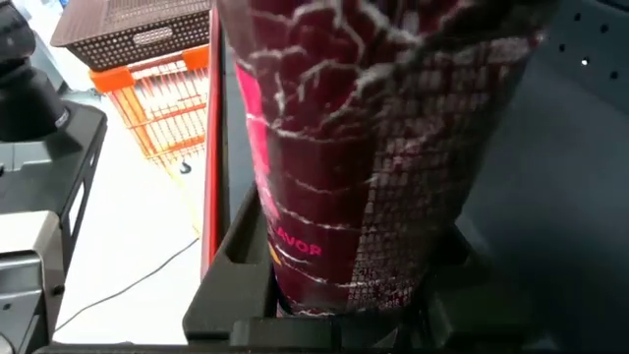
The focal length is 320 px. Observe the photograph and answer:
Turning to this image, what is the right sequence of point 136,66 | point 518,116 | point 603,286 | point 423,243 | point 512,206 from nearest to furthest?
1. point 423,243
2. point 603,286
3. point 512,206
4. point 518,116
5. point 136,66

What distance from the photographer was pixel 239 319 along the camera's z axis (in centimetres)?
6.8

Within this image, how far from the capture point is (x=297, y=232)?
0.061 m

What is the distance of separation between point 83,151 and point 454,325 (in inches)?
18.27

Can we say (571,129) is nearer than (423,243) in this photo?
No

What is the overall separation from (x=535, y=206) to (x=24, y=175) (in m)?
0.502

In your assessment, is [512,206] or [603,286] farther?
[512,206]

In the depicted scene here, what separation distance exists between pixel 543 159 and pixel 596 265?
74 millimetres

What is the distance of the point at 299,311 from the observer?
79mm

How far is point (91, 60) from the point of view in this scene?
628mm

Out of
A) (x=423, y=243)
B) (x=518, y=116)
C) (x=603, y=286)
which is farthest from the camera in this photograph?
(x=518, y=116)

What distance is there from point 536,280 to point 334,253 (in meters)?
0.151

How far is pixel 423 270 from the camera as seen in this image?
7.3 cm

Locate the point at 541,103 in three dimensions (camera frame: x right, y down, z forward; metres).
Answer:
(0.176, -0.057, 0.248)

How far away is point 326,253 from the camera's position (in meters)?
0.062

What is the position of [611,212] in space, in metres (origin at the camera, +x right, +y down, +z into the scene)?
(0.166, 0.020, 0.180)

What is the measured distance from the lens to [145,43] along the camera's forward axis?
2.089ft

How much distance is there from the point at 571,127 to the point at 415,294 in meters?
0.226

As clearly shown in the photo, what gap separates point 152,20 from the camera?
621 millimetres

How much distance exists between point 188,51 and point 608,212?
0.709 meters

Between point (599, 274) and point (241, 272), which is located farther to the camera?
point (599, 274)

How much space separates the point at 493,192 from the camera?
0.198 meters

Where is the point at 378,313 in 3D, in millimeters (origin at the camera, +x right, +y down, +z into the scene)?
(16, 33, 77)
